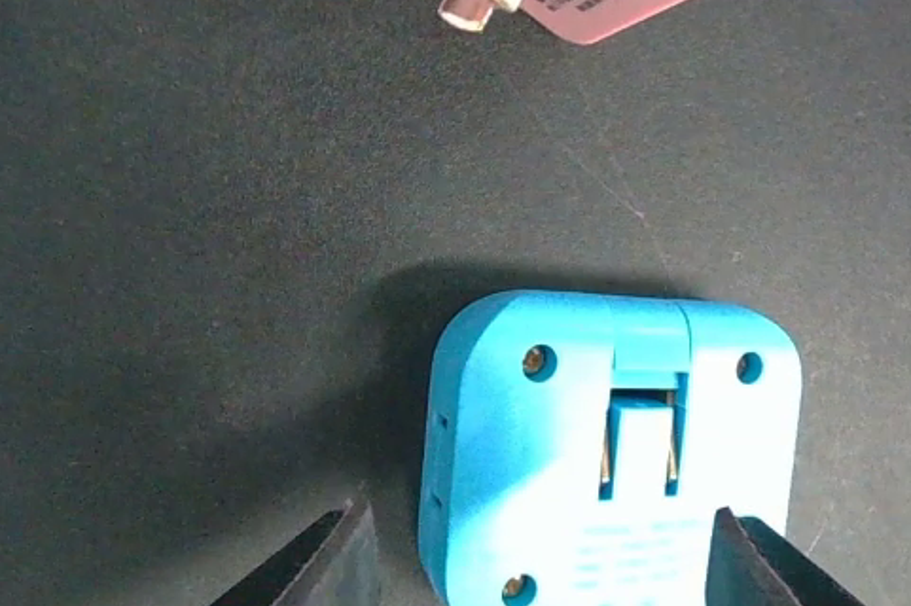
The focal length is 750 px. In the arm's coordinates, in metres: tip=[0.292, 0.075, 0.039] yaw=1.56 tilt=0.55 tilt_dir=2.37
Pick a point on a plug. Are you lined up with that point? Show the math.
Plug: at (595, 430)
Spot straight below the gripper: (500, 513)
Error right in the image ≈ 0.016 m
Error up in the image ≈ 0.011 m
Image right, in the arm's axes = (cos(yaw), sin(yaw)) = (cos(1.56), sin(1.56)) = (0.011, 1.000)
Image up, in the arm's axes = (-sin(yaw), cos(yaw)) = (-1.000, 0.011)
Move = error right * image right + error up * image up = 0.016 * (0.011, 1.000) + 0.011 * (-1.000, 0.011) = (-0.011, 0.016) m
Goal = tip + move = (0.292, 0.075) + (-0.011, 0.016) = (0.281, 0.091) m
Length of the move = sqrt((-0.011)^2 + 0.016^2) = 0.019 m
Lined up (within 0.02 m)? 0.019 < 0.02, so yes
